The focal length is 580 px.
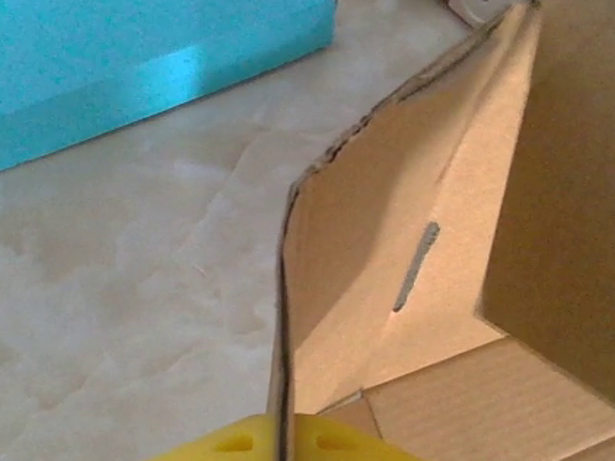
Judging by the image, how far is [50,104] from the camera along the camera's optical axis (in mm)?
231

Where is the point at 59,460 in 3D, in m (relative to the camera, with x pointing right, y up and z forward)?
(-0.085, -0.078, 0.190)

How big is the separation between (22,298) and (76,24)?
0.12 metres

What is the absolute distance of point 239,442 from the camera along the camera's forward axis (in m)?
0.08

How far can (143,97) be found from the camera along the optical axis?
255mm

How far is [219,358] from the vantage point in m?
0.22

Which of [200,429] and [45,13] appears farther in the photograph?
[45,13]

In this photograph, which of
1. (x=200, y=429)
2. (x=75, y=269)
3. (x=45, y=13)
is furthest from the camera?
(x=45, y=13)

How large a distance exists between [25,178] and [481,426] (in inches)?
8.30

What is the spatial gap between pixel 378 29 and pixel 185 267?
0.580 ft

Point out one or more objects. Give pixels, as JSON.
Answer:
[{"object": "standing side wall", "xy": [376, 276]}]

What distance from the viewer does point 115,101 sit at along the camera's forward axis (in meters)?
0.25

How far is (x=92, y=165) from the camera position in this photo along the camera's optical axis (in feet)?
0.82

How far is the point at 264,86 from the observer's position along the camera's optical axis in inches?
11.28

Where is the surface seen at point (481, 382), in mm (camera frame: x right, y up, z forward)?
(67, -59, 224)

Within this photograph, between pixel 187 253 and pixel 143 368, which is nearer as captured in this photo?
pixel 143 368

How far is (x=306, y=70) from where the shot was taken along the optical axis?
29.6cm

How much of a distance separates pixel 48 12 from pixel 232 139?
9.9 cm
